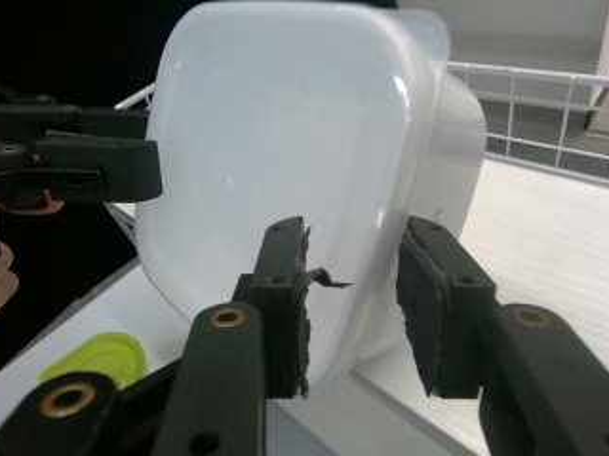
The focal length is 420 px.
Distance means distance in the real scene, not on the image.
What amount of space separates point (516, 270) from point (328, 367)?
103mm

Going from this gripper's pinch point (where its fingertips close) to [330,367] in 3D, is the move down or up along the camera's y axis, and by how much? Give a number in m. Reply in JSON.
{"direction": "down", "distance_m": 0.034}

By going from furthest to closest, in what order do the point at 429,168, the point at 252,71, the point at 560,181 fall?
the point at 560,181
the point at 252,71
the point at 429,168

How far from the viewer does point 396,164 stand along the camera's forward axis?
10.8 cm

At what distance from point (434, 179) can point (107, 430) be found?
0.404ft

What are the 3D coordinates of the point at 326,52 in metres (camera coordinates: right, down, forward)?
(0.007, -0.058, 0.135)

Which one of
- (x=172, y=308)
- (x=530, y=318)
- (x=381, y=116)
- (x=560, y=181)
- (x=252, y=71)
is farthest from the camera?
(x=172, y=308)

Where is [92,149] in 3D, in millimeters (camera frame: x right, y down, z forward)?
(-76, -28, 150)

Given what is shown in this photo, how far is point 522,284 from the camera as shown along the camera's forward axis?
17.0cm

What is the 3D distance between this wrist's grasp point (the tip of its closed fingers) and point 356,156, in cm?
3.0

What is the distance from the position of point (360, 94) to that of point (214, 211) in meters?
0.080

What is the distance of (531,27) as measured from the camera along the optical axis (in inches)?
55.75

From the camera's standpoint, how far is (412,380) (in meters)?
0.152

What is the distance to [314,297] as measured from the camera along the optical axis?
0.413 ft

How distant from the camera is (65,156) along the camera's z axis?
0.150 metres

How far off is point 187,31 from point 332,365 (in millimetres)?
148

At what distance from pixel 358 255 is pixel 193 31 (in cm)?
12.4

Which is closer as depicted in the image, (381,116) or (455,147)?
(381,116)

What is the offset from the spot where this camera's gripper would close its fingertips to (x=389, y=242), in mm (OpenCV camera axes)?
(11, -2, 2)

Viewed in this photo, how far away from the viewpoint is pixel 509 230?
0.192 metres

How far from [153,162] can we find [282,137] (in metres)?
0.051

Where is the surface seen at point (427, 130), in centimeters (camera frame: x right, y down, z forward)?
(3.3, -2.6, 10.9)

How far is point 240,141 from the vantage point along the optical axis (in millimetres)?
165

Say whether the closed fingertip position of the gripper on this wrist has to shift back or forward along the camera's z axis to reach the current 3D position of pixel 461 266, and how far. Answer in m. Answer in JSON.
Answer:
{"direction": "back", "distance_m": 0.031}

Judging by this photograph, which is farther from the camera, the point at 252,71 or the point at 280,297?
the point at 252,71

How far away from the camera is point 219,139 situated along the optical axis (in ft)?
0.551
